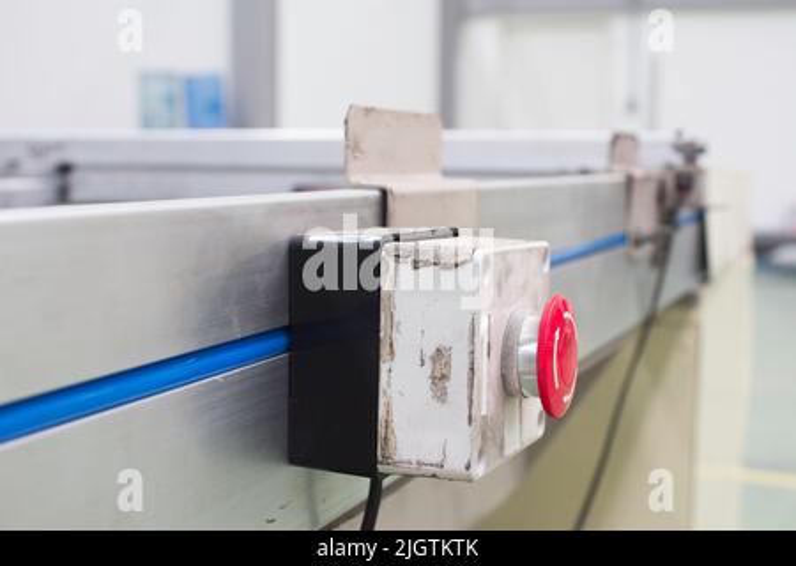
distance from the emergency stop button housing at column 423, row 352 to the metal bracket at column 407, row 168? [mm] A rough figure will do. 142
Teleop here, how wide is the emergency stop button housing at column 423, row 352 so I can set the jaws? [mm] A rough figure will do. 79
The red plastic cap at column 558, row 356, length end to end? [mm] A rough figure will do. 41
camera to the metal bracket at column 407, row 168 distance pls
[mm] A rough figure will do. 592
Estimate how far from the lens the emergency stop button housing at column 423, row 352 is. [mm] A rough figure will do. 468
